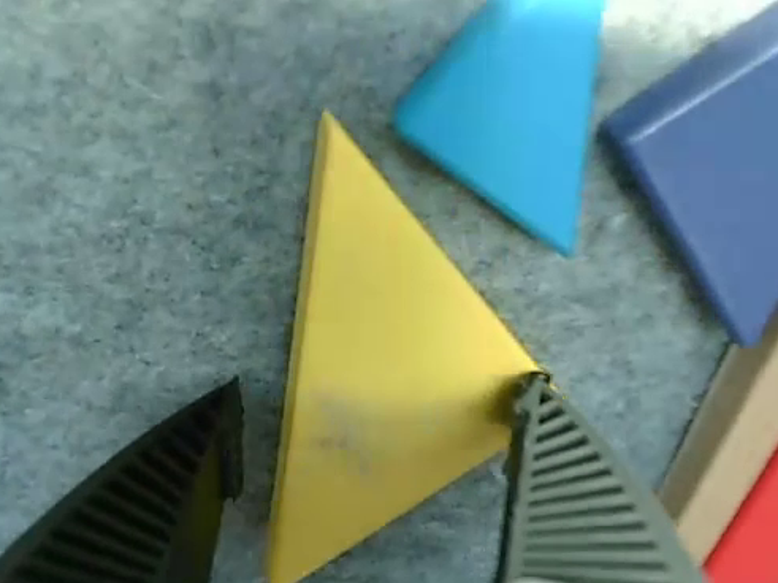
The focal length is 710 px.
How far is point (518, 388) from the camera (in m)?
0.120
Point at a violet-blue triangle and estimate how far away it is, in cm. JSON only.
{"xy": [712, 173], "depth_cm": 10.2}
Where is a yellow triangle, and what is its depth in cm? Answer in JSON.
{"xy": [387, 377], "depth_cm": 12.1}
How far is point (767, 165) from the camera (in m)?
0.102
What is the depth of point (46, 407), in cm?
13.9
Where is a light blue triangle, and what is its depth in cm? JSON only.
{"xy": [514, 94], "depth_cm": 9.6}
